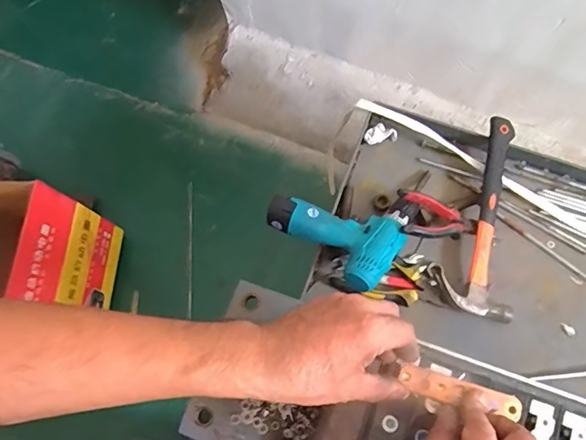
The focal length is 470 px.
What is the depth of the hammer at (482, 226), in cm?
75.6
